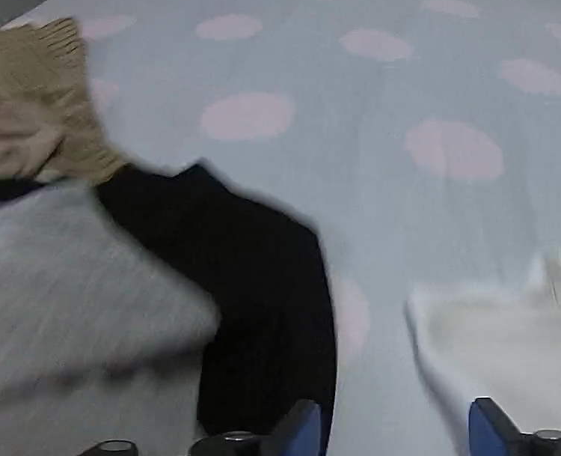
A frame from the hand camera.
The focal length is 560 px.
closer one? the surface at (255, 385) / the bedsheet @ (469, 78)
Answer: the surface at (255, 385)
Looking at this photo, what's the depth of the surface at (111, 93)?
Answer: 44 cm
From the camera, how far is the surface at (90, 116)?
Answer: 39 cm
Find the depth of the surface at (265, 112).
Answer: 41 cm
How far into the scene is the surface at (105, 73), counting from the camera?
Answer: 47 cm
